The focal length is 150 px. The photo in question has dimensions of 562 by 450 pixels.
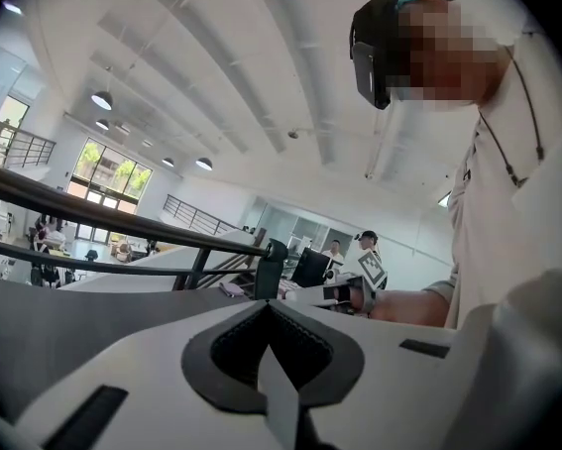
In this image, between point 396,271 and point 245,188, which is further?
point 245,188

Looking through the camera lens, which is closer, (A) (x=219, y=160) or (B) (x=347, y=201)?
(B) (x=347, y=201)

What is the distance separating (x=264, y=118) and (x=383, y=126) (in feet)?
8.670

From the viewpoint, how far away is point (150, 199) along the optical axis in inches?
217.69

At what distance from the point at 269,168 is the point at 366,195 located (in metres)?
2.868

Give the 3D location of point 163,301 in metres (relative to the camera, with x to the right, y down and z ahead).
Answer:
(-0.456, 0.305, 0.443)

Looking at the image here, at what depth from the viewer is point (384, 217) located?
310.0 cm

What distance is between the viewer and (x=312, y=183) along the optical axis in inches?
153.87

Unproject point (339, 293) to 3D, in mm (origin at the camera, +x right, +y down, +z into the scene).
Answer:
(91, 105, 213)

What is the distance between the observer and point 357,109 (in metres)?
2.050

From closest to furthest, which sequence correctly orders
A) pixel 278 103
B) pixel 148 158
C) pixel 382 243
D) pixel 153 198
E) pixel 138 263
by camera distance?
1. pixel 138 263
2. pixel 278 103
3. pixel 382 243
4. pixel 148 158
5. pixel 153 198

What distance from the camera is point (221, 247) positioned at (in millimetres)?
873

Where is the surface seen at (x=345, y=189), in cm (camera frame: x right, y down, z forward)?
(161.0, -87.4, 356.8)

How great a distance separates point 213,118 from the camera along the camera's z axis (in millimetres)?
3462

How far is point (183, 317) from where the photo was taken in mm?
434

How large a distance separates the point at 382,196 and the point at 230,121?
4.456m

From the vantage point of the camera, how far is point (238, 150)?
4707 millimetres

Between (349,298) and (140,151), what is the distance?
304.20 inches

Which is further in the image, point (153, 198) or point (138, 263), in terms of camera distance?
point (153, 198)

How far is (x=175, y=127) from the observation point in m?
4.030

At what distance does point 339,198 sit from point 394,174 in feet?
4.577

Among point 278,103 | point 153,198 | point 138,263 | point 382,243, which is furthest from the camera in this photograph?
point 153,198

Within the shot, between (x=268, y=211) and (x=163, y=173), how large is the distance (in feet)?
17.773
